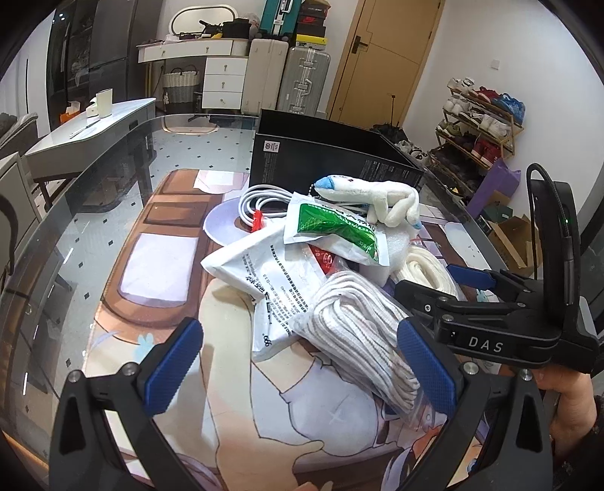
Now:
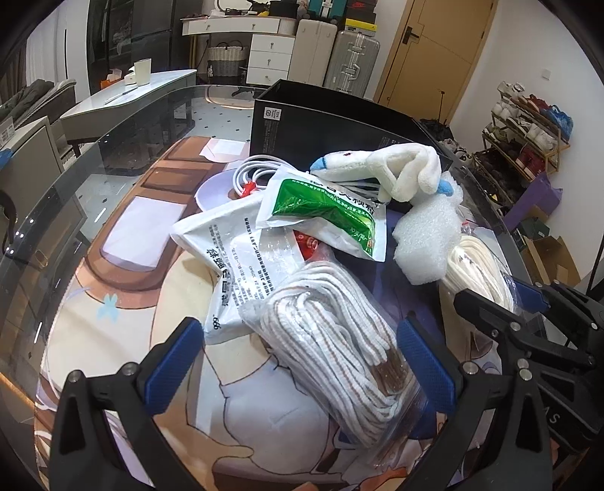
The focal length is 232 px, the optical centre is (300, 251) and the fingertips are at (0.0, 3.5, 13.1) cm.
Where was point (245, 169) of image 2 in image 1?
[248, 199]
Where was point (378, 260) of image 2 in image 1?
[384, 265]
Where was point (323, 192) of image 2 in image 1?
[334, 214]
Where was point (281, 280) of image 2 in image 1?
[312, 293]
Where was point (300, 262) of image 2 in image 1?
[322, 277]
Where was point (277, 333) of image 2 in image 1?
[323, 337]
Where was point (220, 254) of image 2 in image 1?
[255, 280]
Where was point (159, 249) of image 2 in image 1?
[184, 283]
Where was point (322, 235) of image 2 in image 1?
[336, 249]
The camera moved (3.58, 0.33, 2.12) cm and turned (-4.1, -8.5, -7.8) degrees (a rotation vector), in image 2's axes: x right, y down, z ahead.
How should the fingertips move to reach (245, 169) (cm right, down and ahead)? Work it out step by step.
Same point in image 1: (248, 199)
Lens distortion: small
Without the rotation = (248, 199) rotated by (4.1, 8.5, 7.8) degrees = (291, 178)
Disparity in x = 291 − 245 = 46 px
Pixels from centre = 291 − 300 = -9 px
Depth = (focal length × move right − pixels from centre × move ahead) / disparity = (232 × 3.58 − (-9) × 2.12) / 46 = (830.56 − (-19.08)) / 46 = 849.64 / 46 = 18.5 cm
Right of the camera ≈ -4.7 cm
Down from the camera ≈ -6.9 cm
Offset = (right, down, depth) − fingertips = (-4.7, -6.9, 18.5) − (0.0, 3.5, 13.1) = (-4.7, -10.4, 5.4) cm
Between the fingers? no
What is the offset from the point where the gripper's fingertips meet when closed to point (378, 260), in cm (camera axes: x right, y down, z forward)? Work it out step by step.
Same point in image 1: (384, 265)
Lens distortion: small
Without the rotation = (384, 265) rotated by (4.1, 8.5, 7.8) degrees = (423, 263)
Disparity in x = 423 − 378 = 45 px
Pixels from centre = 423 − 300 = 123 px
Depth = (focal length × move right − pixels from centre × move ahead) / disparity = (232 × 3.58 − 123 × 2.12) / 45 = (830.56 − 260.76) / 45 = 569.8 / 45 = 12.7 cm
Right of the camera = (x − centre x) × depth / focal length = (378 − 300) × 12.7 / 232 = 4.3 cm
Down from the camera = (y − centre y) × depth / focal length = (260 − 251) × 12.7 / 232 = 0.5 cm
Offset = (right, down, depth) − fingertips = (4.3, 0.5, 12.7) − (0.0, 3.5, 13.1) = (4.3, -3.0, -0.4) cm
Between the fingers? no
